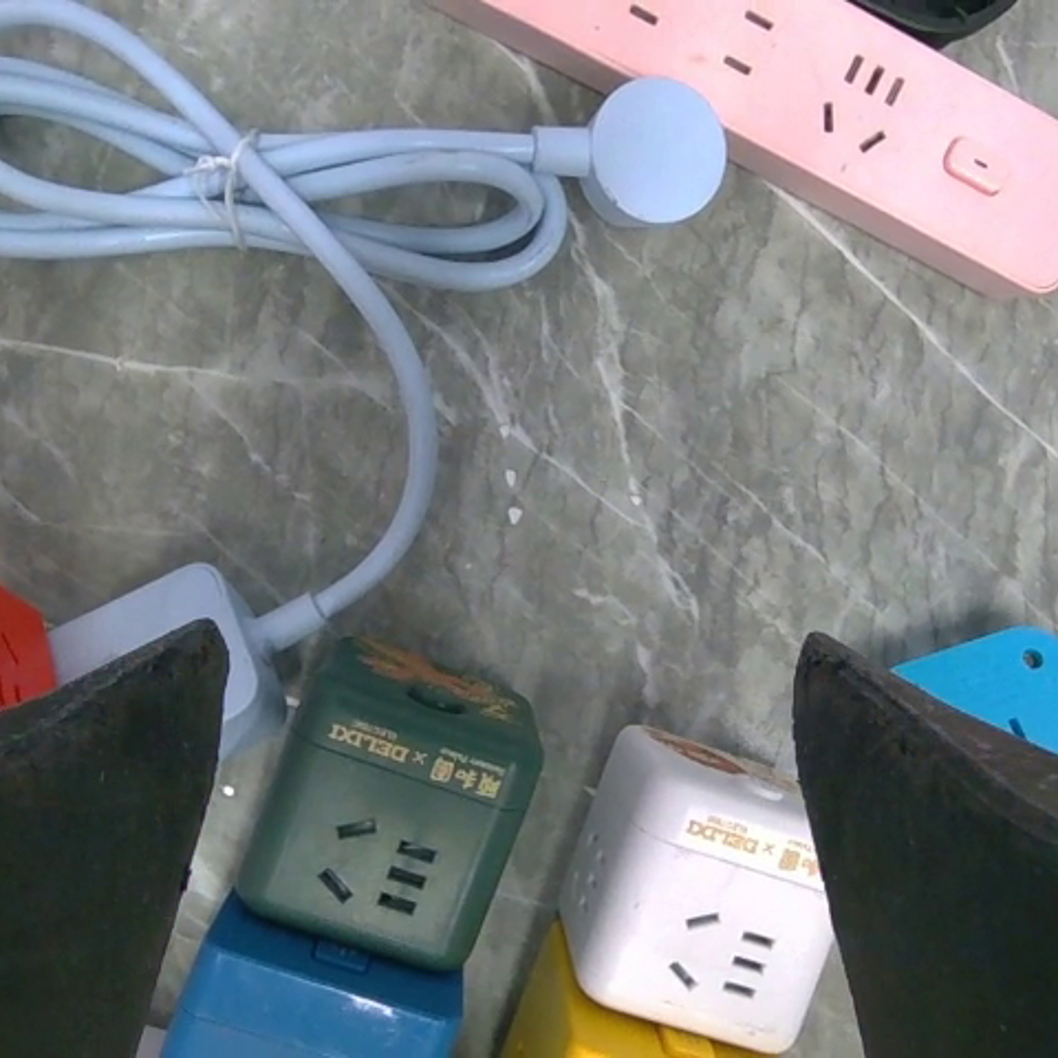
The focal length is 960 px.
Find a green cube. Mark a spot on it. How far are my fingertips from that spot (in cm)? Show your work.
Where the fingertips would meet: at (509, 646), depth ≈ 14.9 cm
Green cube: at (411, 761), depth ≈ 21.0 cm
Forward = object depth - fingertip depth = 21.0 - 14.9 = 6.1 cm
Right of the fingertips ≈ -2.4 cm
Down from the fingertips ≈ 3.3 cm
Straight-line distance = √(forward² + right² + down²) = √(6.1² + (-2.4)² + 3.3²) = 7.3 cm
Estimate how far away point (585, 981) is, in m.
0.223
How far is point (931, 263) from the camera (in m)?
0.281
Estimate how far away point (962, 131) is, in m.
0.258
